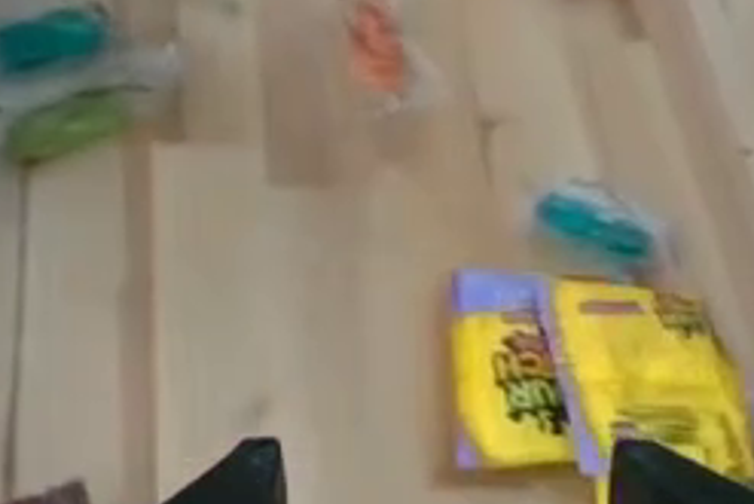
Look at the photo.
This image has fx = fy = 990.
> width of the yellow packet located at (514, 423) (centimeters)?
3.5 cm
